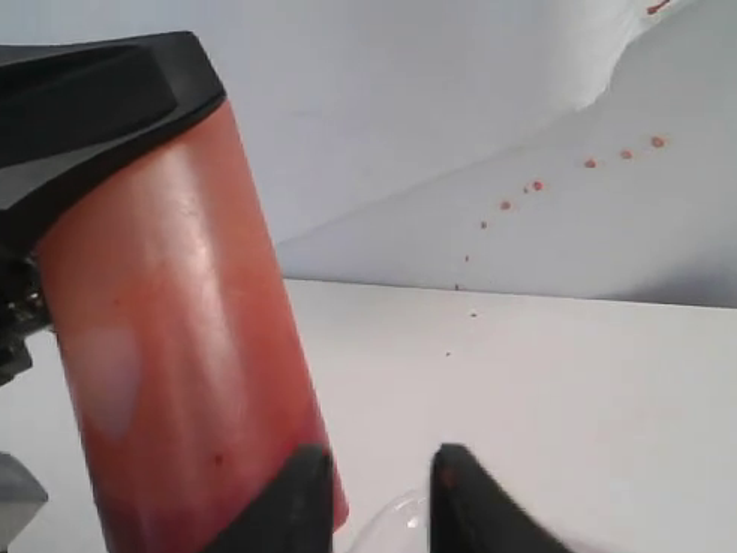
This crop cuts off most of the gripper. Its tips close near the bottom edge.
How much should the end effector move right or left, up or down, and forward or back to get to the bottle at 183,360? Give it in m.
0.044 left, 0.007 up and 0.058 forward

